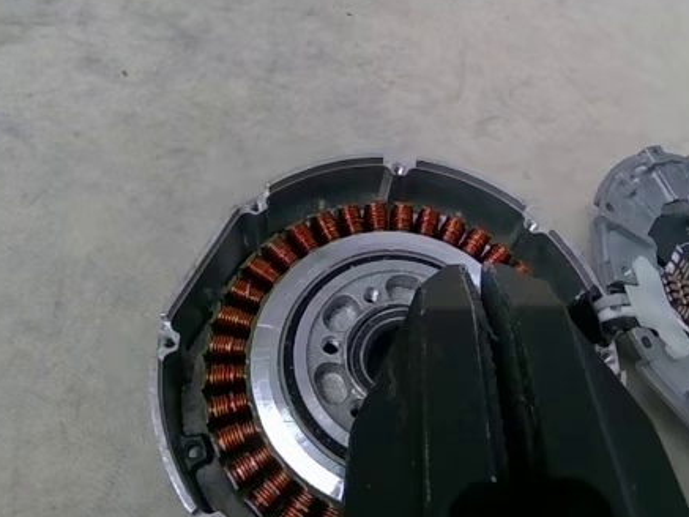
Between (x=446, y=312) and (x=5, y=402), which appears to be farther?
(x=5, y=402)

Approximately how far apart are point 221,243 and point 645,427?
9.0 cm

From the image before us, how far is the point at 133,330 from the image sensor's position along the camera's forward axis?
146mm

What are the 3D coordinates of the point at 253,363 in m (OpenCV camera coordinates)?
(-0.017, 0.020, 0.123)

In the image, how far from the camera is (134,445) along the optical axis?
13.5 cm

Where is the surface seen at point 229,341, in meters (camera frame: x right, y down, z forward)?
(-0.022, 0.016, 0.125)

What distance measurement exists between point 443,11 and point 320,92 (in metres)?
0.062

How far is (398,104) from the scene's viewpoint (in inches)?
7.47

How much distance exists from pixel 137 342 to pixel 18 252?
0.120ft

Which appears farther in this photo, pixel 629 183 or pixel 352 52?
pixel 352 52

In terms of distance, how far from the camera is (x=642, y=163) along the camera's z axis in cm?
15.8

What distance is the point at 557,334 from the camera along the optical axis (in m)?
0.071

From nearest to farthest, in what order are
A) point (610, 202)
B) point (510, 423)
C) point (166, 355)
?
point (510, 423) → point (166, 355) → point (610, 202)

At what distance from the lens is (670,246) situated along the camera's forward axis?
15.3cm

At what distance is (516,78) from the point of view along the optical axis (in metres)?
0.203

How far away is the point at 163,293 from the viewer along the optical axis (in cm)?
15.1

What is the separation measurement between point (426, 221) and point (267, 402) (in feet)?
0.177
